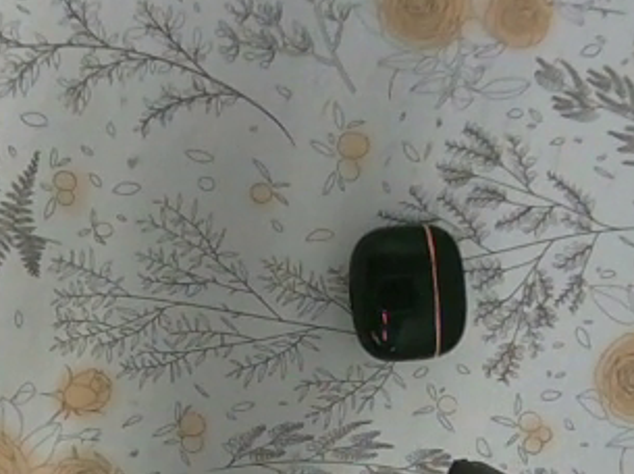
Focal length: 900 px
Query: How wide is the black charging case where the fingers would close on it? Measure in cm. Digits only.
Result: 4
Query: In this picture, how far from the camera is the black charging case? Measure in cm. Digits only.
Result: 35
